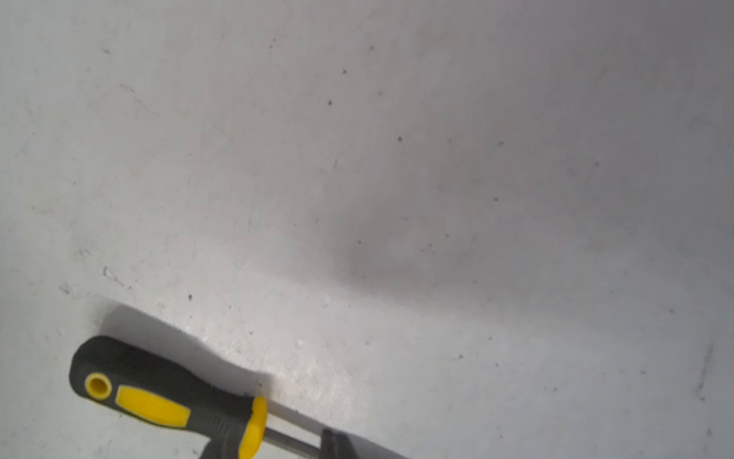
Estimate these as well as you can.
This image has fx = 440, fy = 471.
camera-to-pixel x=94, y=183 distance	0.118 m
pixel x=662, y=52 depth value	0.118 m
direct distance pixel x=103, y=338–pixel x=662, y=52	0.170 m
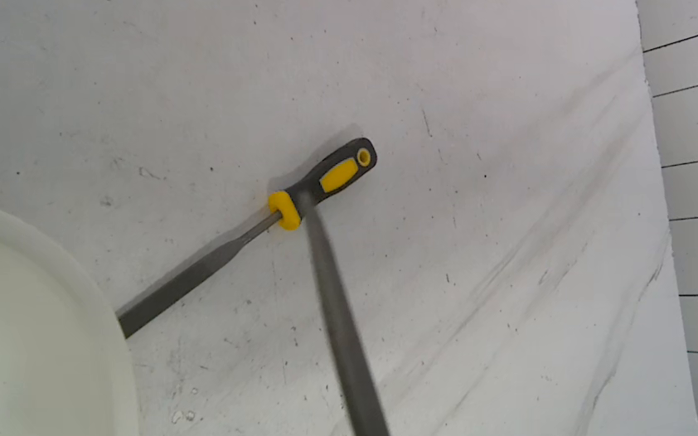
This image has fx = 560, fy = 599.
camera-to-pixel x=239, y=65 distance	0.257 m
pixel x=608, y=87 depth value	0.525 m
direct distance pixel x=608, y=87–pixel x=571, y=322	0.230 m
